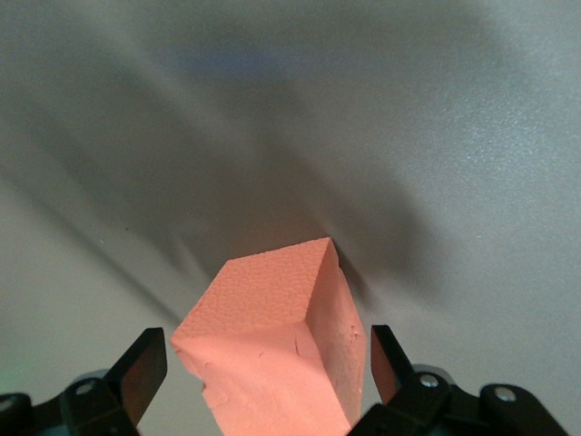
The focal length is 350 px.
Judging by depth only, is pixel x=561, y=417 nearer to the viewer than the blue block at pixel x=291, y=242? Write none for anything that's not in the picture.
none

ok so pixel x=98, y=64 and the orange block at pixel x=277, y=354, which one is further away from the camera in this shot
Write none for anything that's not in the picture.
Checking pixel x=98, y=64 against the orange block at pixel x=277, y=354, the farther from the camera turns out to be pixel x=98, y=64.

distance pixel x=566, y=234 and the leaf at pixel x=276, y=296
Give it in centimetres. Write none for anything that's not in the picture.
none

